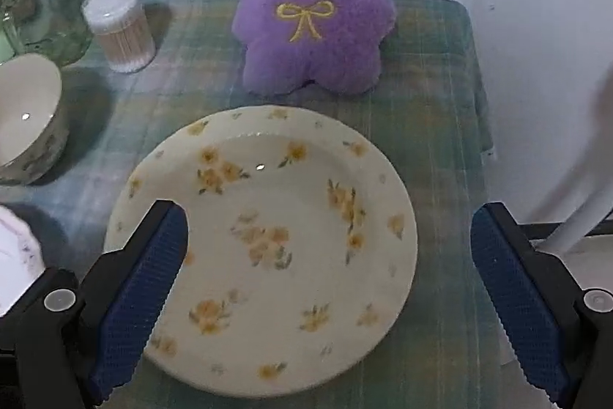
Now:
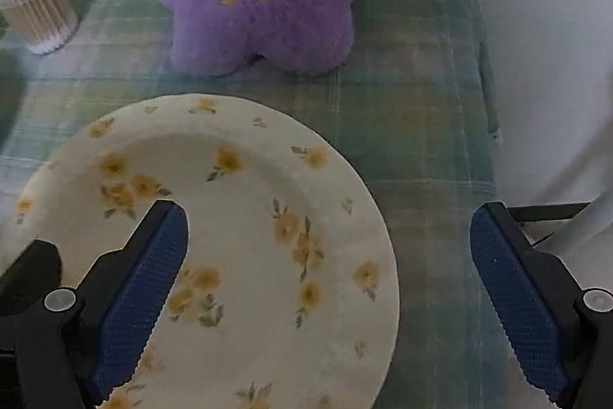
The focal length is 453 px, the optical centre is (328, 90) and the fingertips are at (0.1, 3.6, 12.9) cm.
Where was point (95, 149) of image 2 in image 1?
[194, 143]
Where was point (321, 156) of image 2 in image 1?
[363, 148]
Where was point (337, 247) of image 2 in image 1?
[375, 207]
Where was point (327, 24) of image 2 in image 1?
[362, 58]
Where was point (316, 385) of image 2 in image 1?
[362, 298]
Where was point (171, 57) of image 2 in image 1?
[243, 79]
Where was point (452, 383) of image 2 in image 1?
[454, 308]
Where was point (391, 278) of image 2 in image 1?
[412, 227]
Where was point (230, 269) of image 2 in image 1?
[296, 227]
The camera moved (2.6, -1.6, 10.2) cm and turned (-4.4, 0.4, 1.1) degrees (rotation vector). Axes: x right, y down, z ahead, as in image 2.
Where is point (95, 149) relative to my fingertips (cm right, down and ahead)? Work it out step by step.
In image 1: (194, 143)
Lens distortion: too large to triangulate
Estimated depth ≈ 22.1 cm
Right of the camera ≈ -12.6 cm
Down from the camera ≈ 3.1 cm
From the fingertips = (right, down, depth) - fingertips = (-12.6, 3.1, 22.1) - (0.1, 3.6, 12.9) = (-12.7, -0.5, 9.2) cm
Between the fingers? no
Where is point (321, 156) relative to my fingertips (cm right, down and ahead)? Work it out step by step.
In image 1: (363, 148)
Lens distortion: small
Corrected for the turn = (363, 148) rotated by (4.4, -0.4, -1.1) degrees = (360, 112)
Disparity in y = 112 - 156 = -44 px
Pixels from centre = 112 - 90 = 22 px
Depth = (focal length × move down - pixels from centre × move ahead) / disparity = (453 × (-1.6) - 22 × 10.2) / (-44) = (-724.8 - 224.4) / (-44) = -949.2 / (-44) = 21.6 cm
Right of the camera = (x - centre x) × depth / focal length = (321 - 328) × 21.6 / 453 = -0.3 cm
Down from the camera = (y - centre y) × depth / focal length = (156 - 90) × 21.6 / 453 = 3.1 cm
From the fingertips = (right, down, depth) - fingertips = (-0.3, 3.1, 21.6) - (0.1, 3.6, 12.9) = (-0.4, -0.5, 8.7) cm
Between the fingers? no
